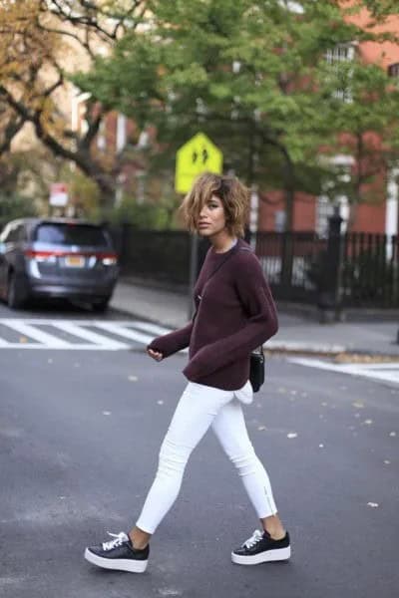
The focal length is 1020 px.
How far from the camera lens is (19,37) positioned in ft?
71.4

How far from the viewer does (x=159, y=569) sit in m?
4.70

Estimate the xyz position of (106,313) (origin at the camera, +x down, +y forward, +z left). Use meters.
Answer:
(0.28, 20.09, 1.84)

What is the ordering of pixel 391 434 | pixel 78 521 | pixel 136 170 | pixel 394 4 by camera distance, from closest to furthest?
pixel 78 521 < pixel 391 434 < pixel 394 4 < pixel 136 170

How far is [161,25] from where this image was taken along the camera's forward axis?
20312 millimetres

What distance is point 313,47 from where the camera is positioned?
19.7 m

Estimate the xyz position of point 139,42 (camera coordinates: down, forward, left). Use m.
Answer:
(-4.99, 19.81, 1.17)

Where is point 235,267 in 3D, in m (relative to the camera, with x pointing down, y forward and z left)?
(-0.14, 4.51, -0.16)

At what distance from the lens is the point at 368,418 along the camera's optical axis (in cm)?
919

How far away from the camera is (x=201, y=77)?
1853 cm

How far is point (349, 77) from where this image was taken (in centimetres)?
1938

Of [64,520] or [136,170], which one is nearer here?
[64,520]

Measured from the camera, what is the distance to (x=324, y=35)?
19562 millimetres

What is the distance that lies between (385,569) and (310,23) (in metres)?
16.3

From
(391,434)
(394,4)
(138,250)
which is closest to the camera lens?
(391,434)

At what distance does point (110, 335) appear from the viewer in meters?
16.1

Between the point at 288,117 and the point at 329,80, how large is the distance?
114 cm

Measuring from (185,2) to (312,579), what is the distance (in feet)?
51.2

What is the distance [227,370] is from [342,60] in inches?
623

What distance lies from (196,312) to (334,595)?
139 centimetres

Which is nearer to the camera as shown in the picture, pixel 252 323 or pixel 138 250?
pixel 252 323

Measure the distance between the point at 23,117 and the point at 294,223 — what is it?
40.7ft

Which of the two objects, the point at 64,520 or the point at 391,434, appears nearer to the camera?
the point at 64,520
